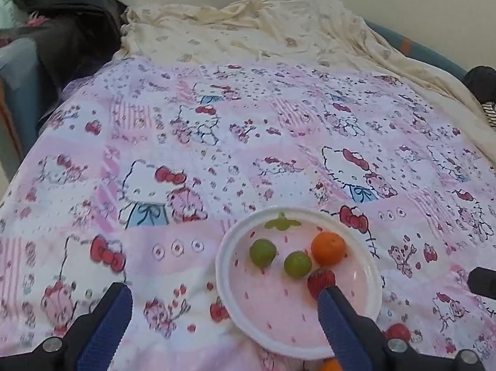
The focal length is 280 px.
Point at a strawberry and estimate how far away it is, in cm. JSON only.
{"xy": [318, 279], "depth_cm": 28.6}
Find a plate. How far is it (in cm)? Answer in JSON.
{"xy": [273, 306], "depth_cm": 28.9}
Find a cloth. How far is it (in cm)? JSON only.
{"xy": [135, 179], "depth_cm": 37.5}
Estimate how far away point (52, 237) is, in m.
0.273
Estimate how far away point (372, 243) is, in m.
0.342
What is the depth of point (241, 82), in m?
0.655
